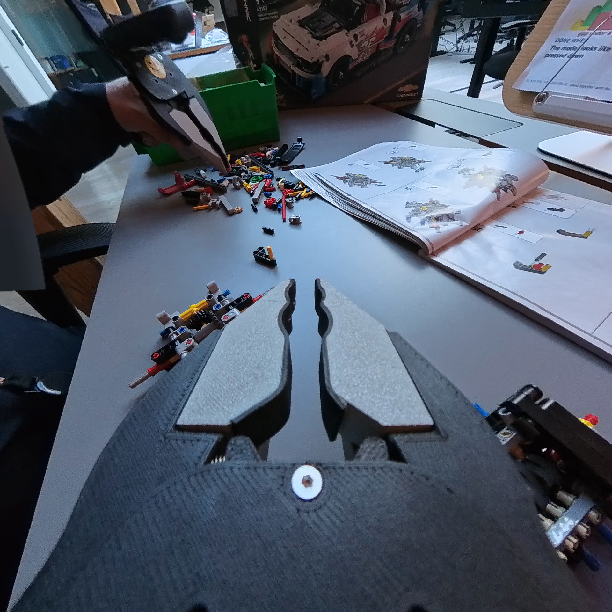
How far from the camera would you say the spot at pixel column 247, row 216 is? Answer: It's 35.4 centimeters away.
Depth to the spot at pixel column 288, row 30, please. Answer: I'd estimate 57.8 centimeters.
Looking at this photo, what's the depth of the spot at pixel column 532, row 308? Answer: Somewhere near 19.6 centimeters.
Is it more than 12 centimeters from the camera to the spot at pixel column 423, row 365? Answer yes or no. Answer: No.
